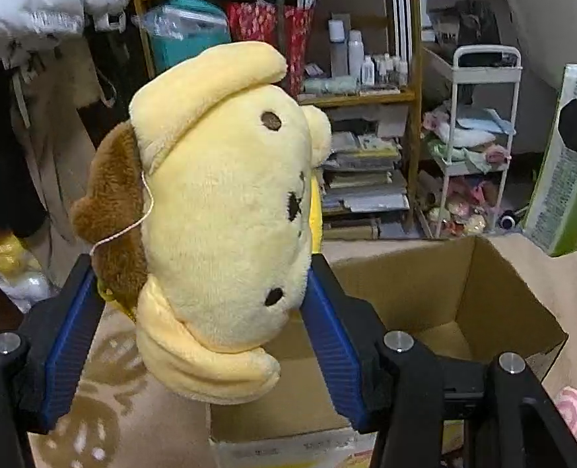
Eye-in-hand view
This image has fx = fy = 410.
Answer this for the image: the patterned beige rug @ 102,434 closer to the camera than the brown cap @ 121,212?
No
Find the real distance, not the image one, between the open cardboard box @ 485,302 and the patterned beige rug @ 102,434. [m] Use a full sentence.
The straight-line distance between the open cardboard box @ 485,302 and the patterned beige rug @ 102,434 is 0.363 m.
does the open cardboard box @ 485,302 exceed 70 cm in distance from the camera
No
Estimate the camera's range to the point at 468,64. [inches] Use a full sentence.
The z-distance from the camera to the point at 468,64 is 31.5 in.
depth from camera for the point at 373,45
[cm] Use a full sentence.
The camera is separated from the point at 373,45 by 111.3 cm.
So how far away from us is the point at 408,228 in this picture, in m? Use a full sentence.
The camera is separated from the point at 408,228 by 1.216 m.
